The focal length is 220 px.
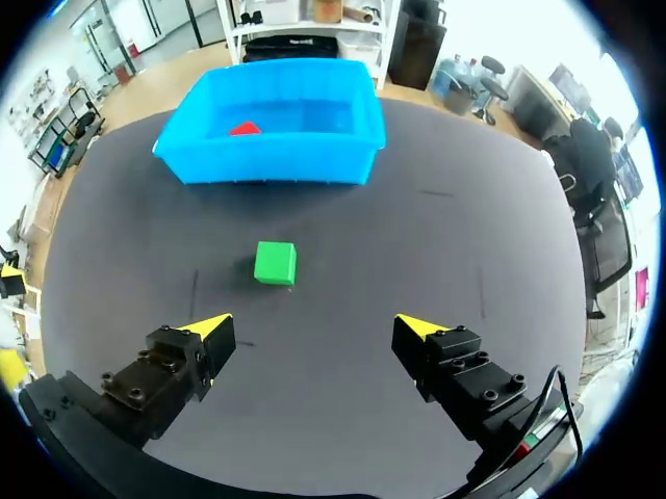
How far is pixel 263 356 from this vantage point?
6.75 inches

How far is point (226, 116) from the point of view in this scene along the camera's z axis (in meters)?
0.265

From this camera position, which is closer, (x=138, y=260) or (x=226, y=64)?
(x=138, y=260)

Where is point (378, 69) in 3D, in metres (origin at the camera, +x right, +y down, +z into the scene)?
(0.428, -1.304, 1.235)

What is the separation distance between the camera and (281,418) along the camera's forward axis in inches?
5.91

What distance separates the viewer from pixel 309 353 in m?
0.173

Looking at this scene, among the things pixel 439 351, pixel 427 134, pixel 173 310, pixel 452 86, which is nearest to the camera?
pixel 439 351

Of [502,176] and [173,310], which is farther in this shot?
[502,176]

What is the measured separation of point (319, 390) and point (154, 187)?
1.021 ft

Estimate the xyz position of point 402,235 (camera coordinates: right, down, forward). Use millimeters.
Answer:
(81, -7, 211)

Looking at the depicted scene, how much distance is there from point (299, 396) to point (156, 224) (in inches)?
9.69

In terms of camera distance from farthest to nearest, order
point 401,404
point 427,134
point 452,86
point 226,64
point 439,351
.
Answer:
point 226,64 → point 452,86 → point 427,134 → point 401,404 → point 439,351

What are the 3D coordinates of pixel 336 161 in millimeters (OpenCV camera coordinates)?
(14, -74, 193)

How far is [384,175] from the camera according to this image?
0.770 ft

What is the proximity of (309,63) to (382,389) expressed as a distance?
1.231 ft

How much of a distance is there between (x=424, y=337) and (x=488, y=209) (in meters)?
0.243

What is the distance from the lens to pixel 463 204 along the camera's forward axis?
0.226 m

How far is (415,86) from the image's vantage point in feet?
4.646

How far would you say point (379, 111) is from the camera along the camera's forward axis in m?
0.178

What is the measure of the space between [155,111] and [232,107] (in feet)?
6.723

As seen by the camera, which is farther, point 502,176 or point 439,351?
point 502,176

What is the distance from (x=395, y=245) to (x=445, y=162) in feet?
0.490

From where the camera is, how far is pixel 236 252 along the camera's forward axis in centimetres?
20.4
